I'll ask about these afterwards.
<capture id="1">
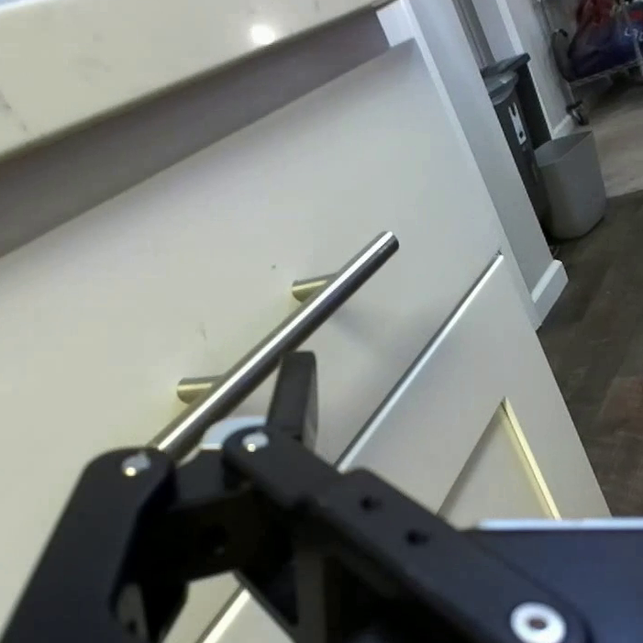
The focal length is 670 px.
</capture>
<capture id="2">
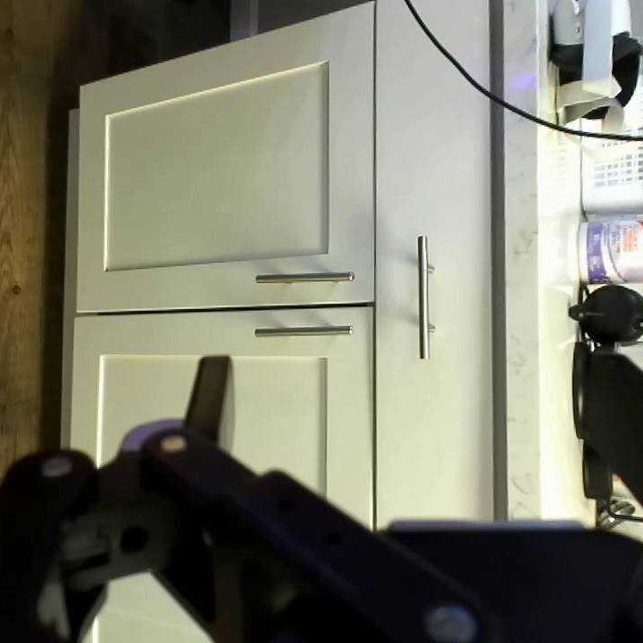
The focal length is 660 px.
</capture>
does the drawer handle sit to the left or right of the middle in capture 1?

left

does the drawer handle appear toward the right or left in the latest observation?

right

